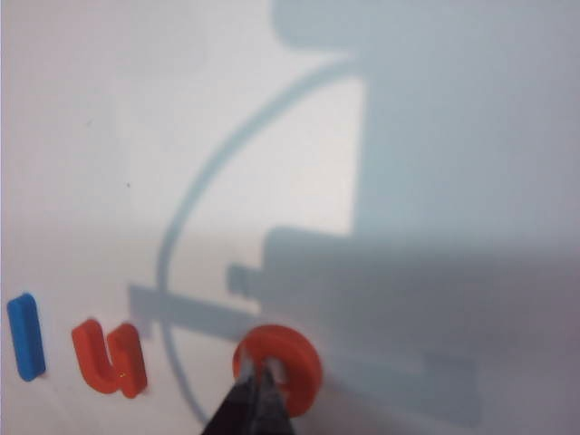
### farther from camera: the spot at [122, 97] or the spot at [501, 118]?
the spot at [122, 97]

### 0.3 m: is the spot at [55, 41] farther than that from the camera? Return a boolean.
false

### How much distance separates the camera from the spot at [352, 240] in metres? A rough figure will do.
0.10 m

